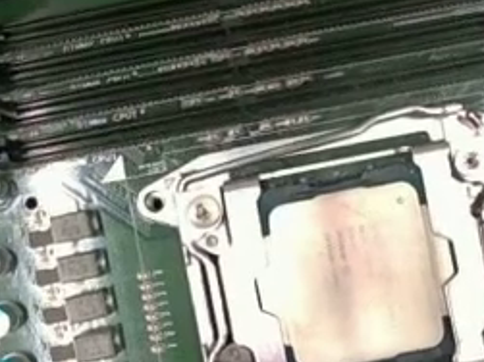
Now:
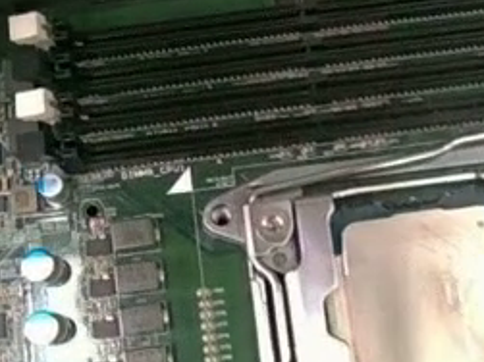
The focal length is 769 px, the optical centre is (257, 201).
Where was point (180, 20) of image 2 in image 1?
[99, 6]
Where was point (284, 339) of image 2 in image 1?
[220, 316]
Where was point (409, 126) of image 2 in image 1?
[332, 102]
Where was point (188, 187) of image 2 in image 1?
[121, 175]
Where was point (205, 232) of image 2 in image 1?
[141, 218]
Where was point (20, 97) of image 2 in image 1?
out of view
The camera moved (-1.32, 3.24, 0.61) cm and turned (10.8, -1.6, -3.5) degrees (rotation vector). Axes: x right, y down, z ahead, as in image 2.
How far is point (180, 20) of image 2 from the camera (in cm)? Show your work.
Same point in image 1: (99, 6)
Lens distortion: small
Without the rotation = (99, 6) rotated by (-10.8, 1.6, 3.5) degrees = (133, 147)
Parallax in y = 147 - 20 = 127 px
Pixels from centre = 147 - 201 = -54 px
Depth = (focal length · move down - pixels from centre · move ahead) / parallax = (769 · 3.24 - (-54) · 0.61) / 127 = (2491.56 - (-32.94)) / 127 = 2524.5 / 127 = 19.9 cm
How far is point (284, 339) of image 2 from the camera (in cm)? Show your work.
Same point in image 1: (220, 316)
Lens distortion: small
Without the rotation = (220, 316) rotated by (-10.8, 1.6, 3.5) degrees = (228, 468)
Parallax in y = 468 - 339 = 129 px
Pixels from centre = 468 - 201 = 267 px
Depth = (focal length · move down - pixels from centre · move ahead) / parallax = (769 · 3.24 - 267 · 0.61) / 129 = (2491.56 - 162.87) / 129 = 2328.69 / 129 = 18.1 cm
